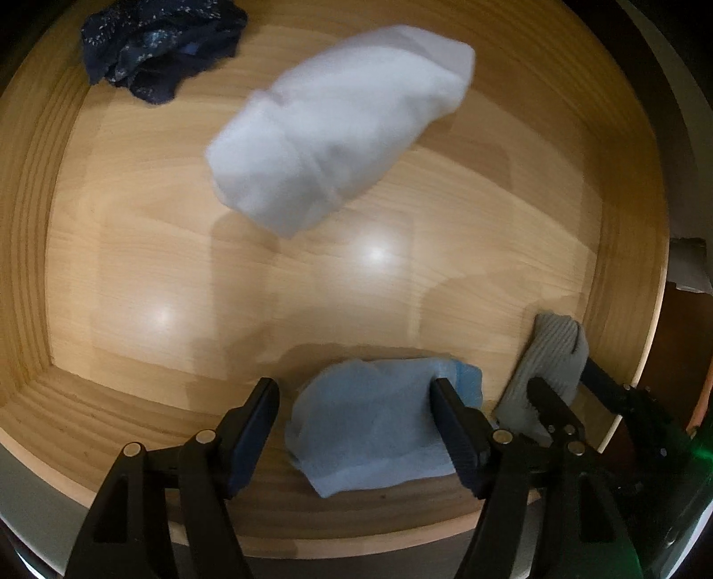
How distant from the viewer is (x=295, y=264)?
0.115 metres

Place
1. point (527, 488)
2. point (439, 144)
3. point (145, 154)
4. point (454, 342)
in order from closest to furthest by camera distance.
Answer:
point (527, 488) < point (145, 154) < point (439, 144) < point (454, 342)

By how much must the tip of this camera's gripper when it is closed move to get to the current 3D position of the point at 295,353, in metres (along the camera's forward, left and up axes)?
(-0.006, 0.026, 0.013)

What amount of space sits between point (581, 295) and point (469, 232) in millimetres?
136

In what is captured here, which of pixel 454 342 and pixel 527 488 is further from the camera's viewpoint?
pixel 454 342

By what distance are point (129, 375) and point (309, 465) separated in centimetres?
10.3

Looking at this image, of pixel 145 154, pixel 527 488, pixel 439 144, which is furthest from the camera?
pixel 439 144

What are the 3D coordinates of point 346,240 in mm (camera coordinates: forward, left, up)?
(118, 3, 29)

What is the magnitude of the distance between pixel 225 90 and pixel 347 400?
5.86 inches

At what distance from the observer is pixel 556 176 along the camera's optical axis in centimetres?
13.8

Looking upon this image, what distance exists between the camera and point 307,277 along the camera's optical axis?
11.8 cm

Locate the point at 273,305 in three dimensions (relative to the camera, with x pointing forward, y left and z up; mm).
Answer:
(117, 34, 1)

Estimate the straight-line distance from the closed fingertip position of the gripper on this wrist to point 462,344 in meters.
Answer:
0.066

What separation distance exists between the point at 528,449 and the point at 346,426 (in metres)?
0.069

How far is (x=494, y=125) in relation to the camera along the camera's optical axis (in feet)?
0.392

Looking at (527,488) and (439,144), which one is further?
(439,144)

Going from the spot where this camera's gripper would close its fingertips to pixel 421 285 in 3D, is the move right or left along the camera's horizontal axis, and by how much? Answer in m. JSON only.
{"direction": "right", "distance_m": 0.034}

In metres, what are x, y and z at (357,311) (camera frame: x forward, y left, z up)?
(0.127, -0.002, -0.002)

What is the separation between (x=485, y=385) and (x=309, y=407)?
12.4cm

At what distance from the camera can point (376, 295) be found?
0.127 m

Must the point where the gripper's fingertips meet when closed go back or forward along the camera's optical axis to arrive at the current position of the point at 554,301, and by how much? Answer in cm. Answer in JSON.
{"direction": "forward", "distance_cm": 2.9}

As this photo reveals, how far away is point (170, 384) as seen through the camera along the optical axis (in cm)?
11.2

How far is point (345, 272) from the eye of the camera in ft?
0.398

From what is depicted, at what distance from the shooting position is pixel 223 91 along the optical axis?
8.6cm

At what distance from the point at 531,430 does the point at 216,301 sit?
195 mm

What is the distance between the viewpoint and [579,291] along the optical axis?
0.166m
